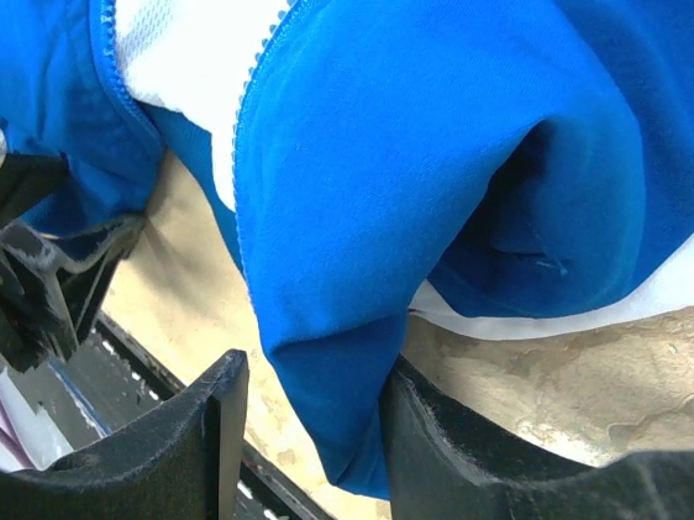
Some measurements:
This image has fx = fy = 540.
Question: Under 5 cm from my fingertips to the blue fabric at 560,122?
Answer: No

